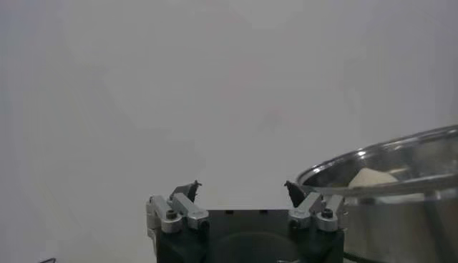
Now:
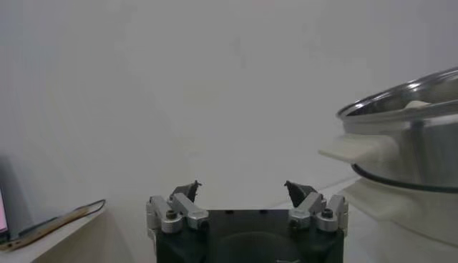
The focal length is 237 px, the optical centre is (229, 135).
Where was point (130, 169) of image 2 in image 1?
[88, 222]
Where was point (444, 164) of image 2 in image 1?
[384, 240]
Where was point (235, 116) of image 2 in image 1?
[204, 169]
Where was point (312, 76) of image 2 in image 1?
[279, 133]
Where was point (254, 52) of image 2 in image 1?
[225, 108]
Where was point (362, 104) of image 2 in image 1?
[319, 169]
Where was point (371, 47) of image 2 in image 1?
[330, 109]
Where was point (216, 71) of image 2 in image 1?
[188, 124]
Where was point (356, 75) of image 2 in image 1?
[318, 133]
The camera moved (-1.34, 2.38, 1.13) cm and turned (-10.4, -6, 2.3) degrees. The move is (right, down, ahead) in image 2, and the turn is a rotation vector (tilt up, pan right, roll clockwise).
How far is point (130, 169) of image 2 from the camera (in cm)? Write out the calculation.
In image 1: (88, 222)
Lens distortion: small
Without the rotation = (88, 222) rotated by (10.4, 6, -2.3) degrees = (128, 177)
Disparity in y = 177 - 169 = 8 px, too small to triangulate
Estimated depth ≈ 58.4 cm
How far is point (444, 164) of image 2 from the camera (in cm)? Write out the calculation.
In image 1: (384, 240)
Lens distortion: small
Without the rotation = (384, 240) rotated by (10.4, 6, -2.3) degrees = (414, 191)
Disparity in x = 414 - 444 = -30 px
Pixels from centre = 414 - 229 = 185 px
Depth = (focal length * move right - pixels from centre * move ahead) / disparity = (237 * (-1.34) - 185 * 1.13) / (-30) = (-317.58 - 209.05) / (-30) = -526.63 / (-30) = 17.6 cm
